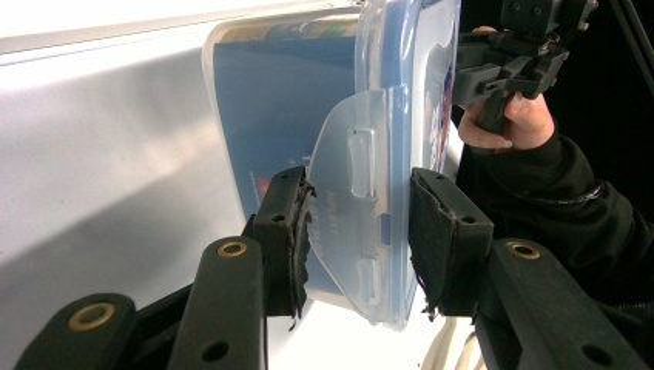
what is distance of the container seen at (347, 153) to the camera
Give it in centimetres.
9.5 cm
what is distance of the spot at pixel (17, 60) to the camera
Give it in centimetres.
11.8 cm
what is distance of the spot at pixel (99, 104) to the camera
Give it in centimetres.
13.4 cm
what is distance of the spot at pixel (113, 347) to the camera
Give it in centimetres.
5.0 cm
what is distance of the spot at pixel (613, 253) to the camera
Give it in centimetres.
34.5 cm
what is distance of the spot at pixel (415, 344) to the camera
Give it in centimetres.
22.4 cm
